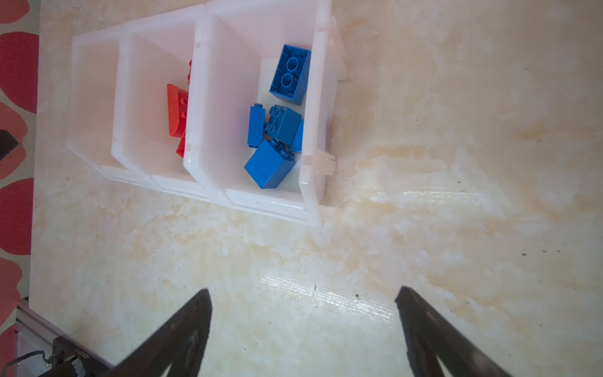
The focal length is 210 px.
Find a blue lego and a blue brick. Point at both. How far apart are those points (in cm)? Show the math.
Blue lego: at (271, 162), depth ≈ 21.4 cm
Blue brick: at (296, 140), depth ≈ 21.4 cm
Offset in the image plane ≈ 3.3 cm
Depth offset = 21.4 - 21.4 = 0.0 cm
Total distance = √(offset in the image plane² + depth offset²) = √(3.3² + 0.0²) = 3.3 cm
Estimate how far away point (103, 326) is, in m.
0.388
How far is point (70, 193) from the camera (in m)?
0.438
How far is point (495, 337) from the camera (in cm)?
17.4
